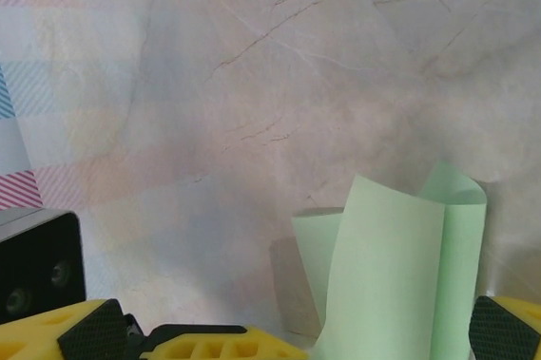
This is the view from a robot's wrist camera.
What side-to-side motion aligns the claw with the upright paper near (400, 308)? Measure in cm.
right by 2.7

